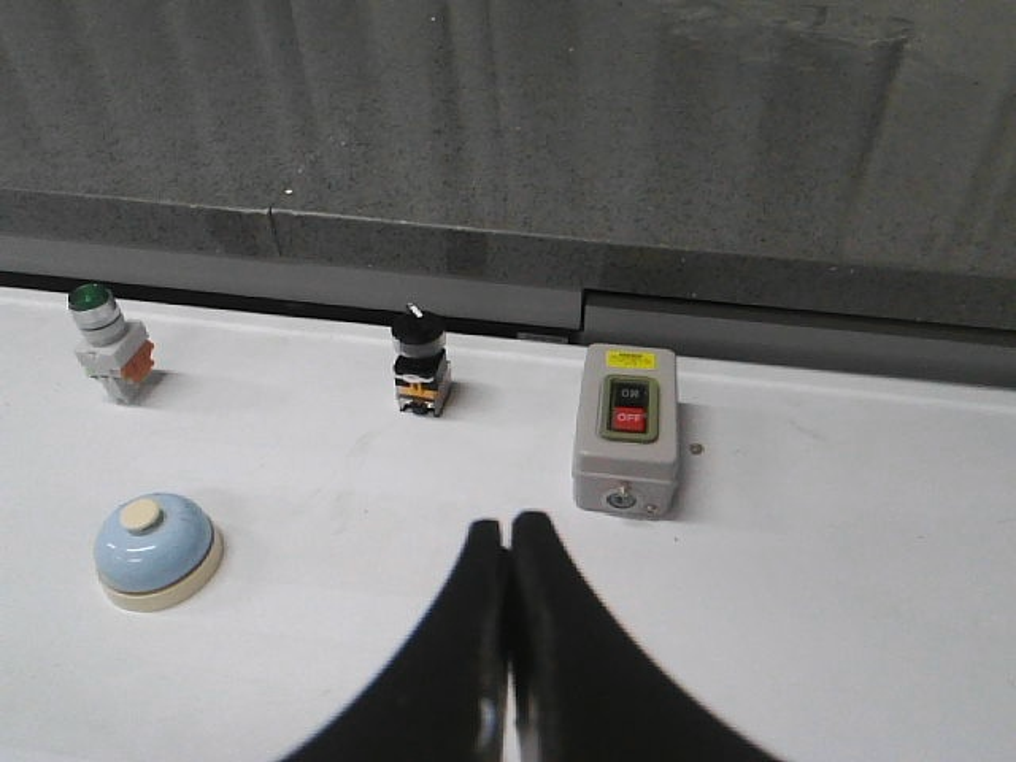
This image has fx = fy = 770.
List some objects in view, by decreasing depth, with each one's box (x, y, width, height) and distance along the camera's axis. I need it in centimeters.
- green push button switch: [68, 283, 45, 28]; 49.2 cm
- black push button switch: [611, 381, 38, 29]; 44.9 cm
- gray switch box: [572, 344, 107, 175]; 41.7 cm
- light blue round button: [94, 494, 119, 100]; 40.1 cm

